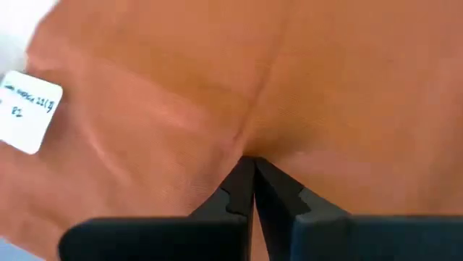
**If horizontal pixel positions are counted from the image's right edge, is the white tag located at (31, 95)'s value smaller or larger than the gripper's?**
larger

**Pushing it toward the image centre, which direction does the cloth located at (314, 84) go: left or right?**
left

